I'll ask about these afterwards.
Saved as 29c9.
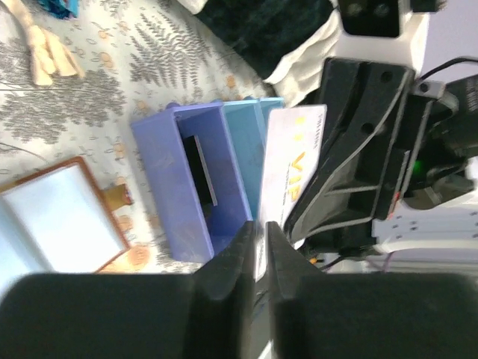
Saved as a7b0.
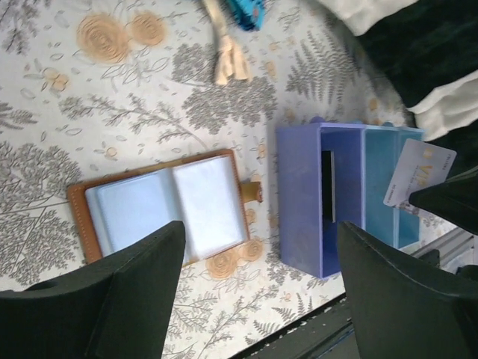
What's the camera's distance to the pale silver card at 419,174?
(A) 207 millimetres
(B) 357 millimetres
(B) 357 millimetres

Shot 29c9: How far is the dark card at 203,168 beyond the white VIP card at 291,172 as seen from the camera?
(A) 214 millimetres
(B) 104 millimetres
(A) 214 millimetres

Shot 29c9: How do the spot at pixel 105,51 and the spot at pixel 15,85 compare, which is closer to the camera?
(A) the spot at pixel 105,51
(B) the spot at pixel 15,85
(B) the spot at pixel 15,85

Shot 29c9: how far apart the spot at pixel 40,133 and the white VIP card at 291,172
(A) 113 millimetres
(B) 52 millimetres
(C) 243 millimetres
(C) 243 millimetres

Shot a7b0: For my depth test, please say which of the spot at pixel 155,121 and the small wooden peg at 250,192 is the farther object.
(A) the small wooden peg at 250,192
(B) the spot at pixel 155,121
(A) the small wooden peg at 250,192

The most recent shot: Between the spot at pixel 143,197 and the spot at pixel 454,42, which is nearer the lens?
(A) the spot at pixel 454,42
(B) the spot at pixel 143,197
(B) the spot at pixel 143,197

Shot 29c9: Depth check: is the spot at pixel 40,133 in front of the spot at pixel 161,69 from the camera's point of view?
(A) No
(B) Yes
(B) Yes

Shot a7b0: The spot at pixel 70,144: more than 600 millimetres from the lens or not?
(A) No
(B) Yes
(A) No

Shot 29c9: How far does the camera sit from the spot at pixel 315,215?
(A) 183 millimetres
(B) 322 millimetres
(A) 183 millimetres

